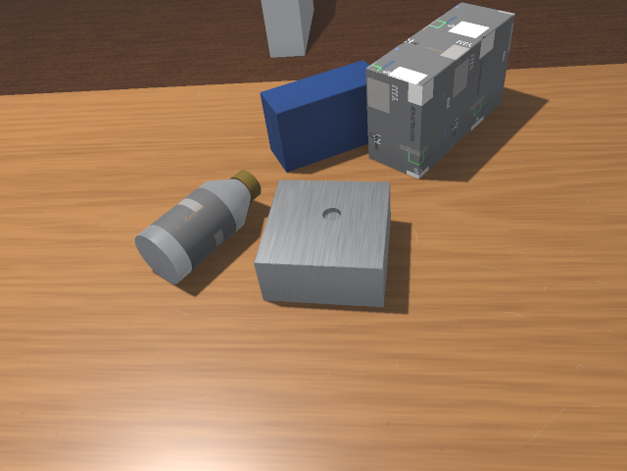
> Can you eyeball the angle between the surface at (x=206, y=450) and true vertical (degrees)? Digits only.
90
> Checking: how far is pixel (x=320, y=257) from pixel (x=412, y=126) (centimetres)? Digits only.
17.2
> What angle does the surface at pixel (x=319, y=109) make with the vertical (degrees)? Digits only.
0
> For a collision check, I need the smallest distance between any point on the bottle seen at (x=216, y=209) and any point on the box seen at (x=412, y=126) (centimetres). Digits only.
12.7
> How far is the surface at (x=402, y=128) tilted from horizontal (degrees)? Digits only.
90
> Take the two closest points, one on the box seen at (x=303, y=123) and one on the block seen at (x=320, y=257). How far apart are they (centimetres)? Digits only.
6.9
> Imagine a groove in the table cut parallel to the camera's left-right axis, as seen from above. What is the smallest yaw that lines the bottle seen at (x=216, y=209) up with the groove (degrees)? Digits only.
53
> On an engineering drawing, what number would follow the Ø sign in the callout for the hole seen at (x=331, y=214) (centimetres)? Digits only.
1.6
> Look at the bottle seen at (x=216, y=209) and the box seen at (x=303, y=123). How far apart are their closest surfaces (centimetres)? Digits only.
5.5
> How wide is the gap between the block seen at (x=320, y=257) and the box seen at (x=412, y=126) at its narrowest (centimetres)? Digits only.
6.5
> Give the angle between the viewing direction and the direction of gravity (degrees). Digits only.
46
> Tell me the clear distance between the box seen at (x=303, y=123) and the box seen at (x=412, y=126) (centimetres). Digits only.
0.7
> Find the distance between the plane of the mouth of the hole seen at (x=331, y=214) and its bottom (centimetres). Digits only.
0.5
